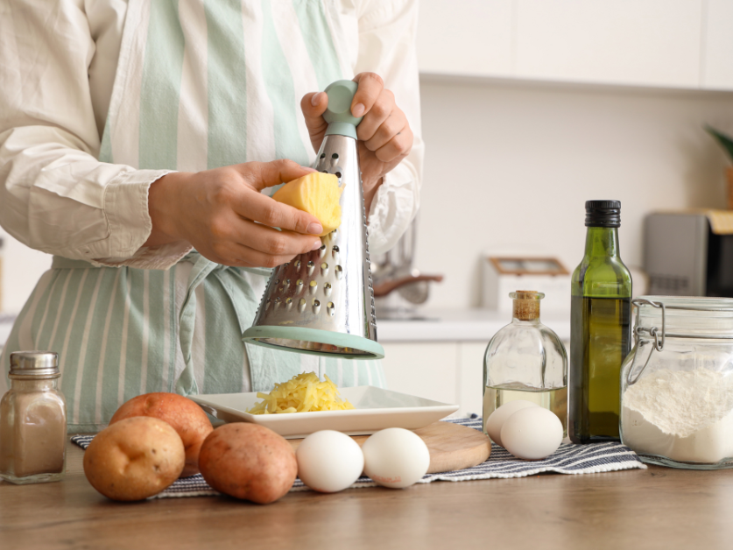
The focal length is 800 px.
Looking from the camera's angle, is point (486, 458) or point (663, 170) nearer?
point (486, 458)

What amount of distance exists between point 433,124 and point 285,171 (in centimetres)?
190

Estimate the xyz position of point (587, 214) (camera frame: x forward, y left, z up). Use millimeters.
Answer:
(781, -216, 60)

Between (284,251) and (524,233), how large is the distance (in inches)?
78.9

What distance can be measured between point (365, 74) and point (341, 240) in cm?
16

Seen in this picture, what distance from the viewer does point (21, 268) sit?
2.19 meters

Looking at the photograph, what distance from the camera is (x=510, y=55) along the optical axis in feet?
7.28

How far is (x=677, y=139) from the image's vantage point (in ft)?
8.79

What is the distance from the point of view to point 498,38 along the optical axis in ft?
7.23

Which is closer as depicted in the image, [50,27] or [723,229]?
[50,27]

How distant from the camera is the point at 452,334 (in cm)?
200

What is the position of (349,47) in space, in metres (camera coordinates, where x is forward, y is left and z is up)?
(1.08, 0.02, 0.31)

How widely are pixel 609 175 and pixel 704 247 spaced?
16.4 inches

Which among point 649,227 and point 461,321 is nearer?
point 461,321

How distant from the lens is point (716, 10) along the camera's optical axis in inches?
92.1

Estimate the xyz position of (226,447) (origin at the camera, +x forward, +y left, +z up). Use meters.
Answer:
(0.56, 0.10, -0.12)

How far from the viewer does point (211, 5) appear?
37.5 inches

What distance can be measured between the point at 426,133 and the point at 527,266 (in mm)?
523

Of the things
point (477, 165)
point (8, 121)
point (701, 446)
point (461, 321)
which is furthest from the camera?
point (477, 165)

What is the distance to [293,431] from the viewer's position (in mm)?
692

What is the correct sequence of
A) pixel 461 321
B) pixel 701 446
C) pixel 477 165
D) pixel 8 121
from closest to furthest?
pixel 701 446
pixel 8 121
pixel 461 321
pixel 477 165

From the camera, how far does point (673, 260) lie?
2.50m

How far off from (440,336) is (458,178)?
72cm
